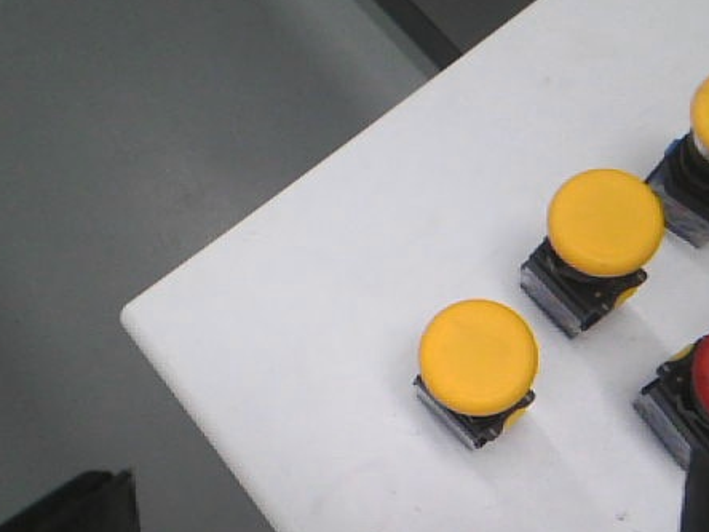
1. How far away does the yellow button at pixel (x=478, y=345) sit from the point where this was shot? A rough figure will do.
The depth of the yellow button at pixel (x=478, y=345) is 10 inches.
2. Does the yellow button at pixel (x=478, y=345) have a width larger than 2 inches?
No.
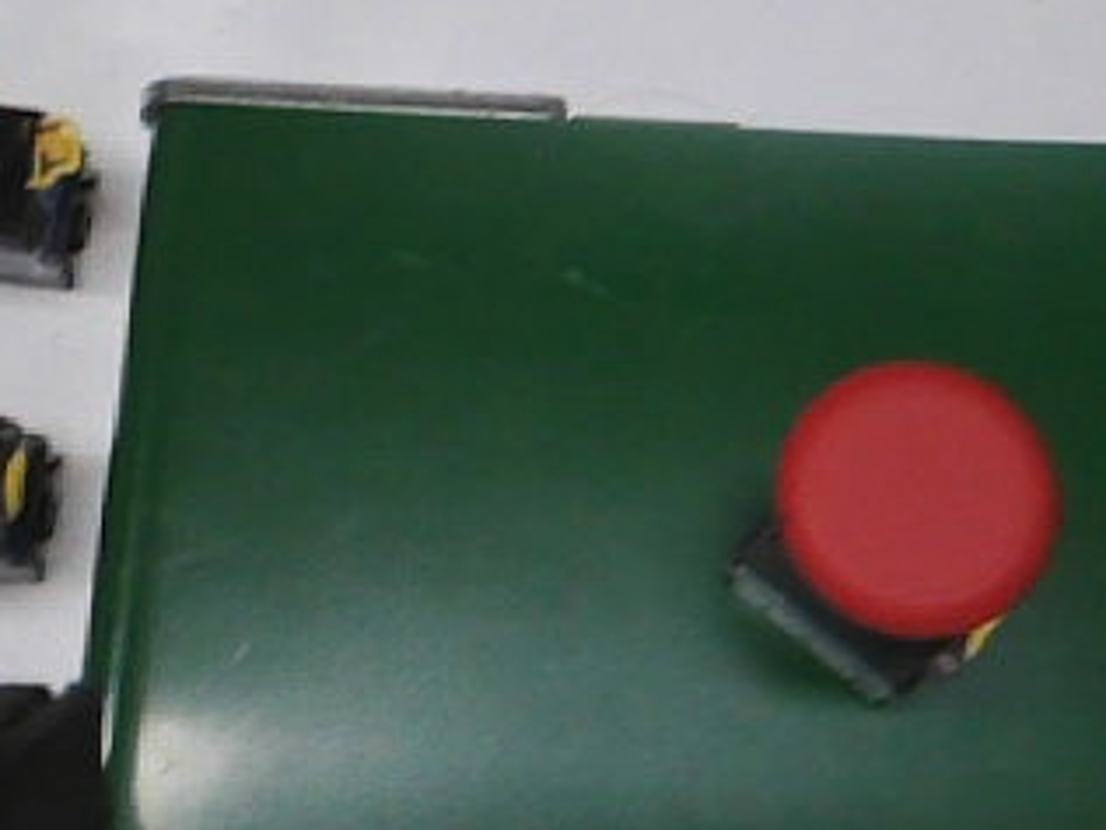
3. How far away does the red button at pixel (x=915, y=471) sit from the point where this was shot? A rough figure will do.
The depth of the red button at pixel (x=915, y=471) is 9 inches.
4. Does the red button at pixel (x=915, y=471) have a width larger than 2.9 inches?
No.
